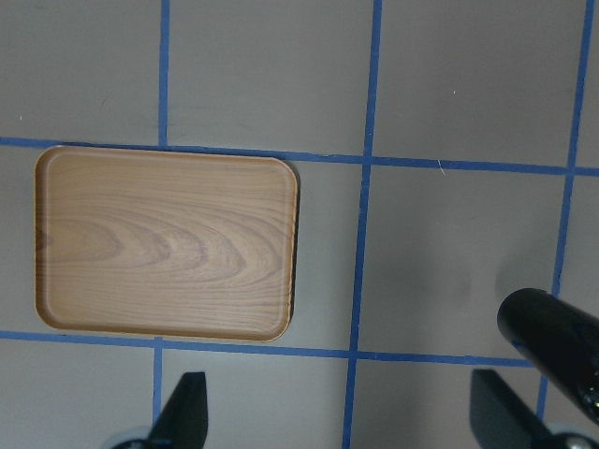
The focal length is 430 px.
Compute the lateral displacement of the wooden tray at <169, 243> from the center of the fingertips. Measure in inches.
6.9 in to the left
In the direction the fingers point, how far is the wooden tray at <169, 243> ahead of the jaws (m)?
0.368 m
